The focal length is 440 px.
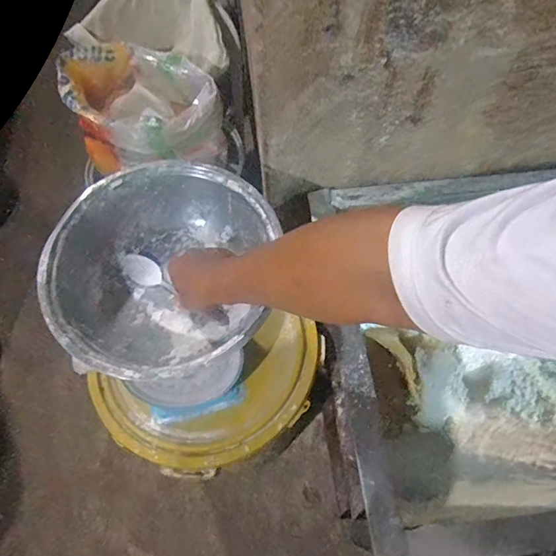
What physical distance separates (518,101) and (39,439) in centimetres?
141.0

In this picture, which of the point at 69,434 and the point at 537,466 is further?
the point at 69,434

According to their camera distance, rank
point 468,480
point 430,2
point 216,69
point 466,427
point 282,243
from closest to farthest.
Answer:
point 282,243 < point 430,2 < point 468,480 < point 466,427 < point 216,69

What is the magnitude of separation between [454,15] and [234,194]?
345mm

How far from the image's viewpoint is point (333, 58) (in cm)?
54.2

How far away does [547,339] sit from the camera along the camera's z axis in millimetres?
243

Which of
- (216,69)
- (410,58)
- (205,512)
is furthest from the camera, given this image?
(205,512)

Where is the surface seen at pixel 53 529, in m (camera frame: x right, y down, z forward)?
(-0.601, 0.674, 1.168)

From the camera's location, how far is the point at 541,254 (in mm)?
235

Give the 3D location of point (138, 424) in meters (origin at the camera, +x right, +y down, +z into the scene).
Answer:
(-0.250, 0.263, 0.781)

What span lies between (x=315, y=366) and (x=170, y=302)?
0.291 m

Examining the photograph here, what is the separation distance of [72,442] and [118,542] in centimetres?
30.8

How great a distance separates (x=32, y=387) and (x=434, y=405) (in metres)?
1.136

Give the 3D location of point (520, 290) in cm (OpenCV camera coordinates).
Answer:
(13.6, 0.7, 24.4)

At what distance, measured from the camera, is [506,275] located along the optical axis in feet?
0.815

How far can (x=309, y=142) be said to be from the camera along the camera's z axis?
644 millimetres

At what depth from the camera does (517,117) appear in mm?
659

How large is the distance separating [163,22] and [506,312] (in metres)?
1.047

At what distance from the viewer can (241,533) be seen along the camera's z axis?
1193mm

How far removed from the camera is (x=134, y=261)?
0.647 meters

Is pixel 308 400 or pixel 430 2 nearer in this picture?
pixel 430 2

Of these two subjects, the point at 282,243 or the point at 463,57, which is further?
the point at 463,57

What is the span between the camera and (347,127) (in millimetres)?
624
